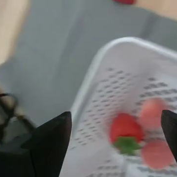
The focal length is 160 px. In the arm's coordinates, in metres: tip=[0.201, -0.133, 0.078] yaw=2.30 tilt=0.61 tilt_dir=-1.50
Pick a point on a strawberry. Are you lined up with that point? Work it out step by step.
Strawberry: at (125, 130)
Spot straight below the gripper: (144, 107)
Error right in the image ≈ -0.016 m
Error up in the image ≈ -0.024 m
Image right, in the arm's axes = (cos(yaw), sin(yaw)) = (cos(2.30), sin(2.30)) = (-0.666, 0.746)
Image up, in the arm's axes = (-sin(yaw), cos(yaw)) = (-0.746, -0.666)
Move = error right * image right + error up * image up = -0.016 * (-0.666, 0.746) + (-0.024) * (-0.746, -0.666) = (0.029, 0.004) m
Goal = tip + move = (0.201, -0.133) + (0.029, 0.004) = (0.230, -0.129) m
Distance to move = sqrt(0.029^2 + 0.004^2) = 0.029 m
Lined up (within 0.02 m)? 0.029 >= 0.02, so no
